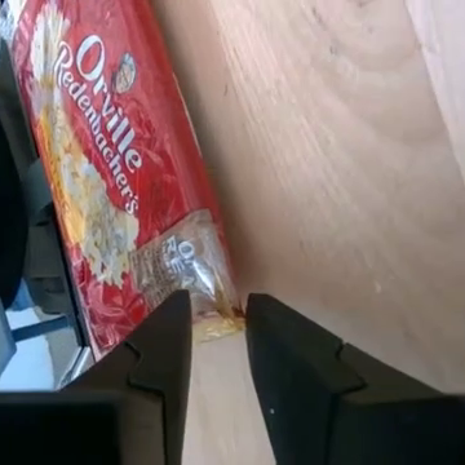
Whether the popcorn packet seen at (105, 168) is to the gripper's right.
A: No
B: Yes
A: No
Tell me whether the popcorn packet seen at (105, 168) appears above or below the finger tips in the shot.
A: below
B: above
B: above
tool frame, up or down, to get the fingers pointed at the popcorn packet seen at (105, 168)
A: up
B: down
A: up
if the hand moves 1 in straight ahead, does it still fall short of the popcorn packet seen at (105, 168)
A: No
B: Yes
B: Yes
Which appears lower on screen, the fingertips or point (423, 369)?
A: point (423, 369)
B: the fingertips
A: point (423, 369)
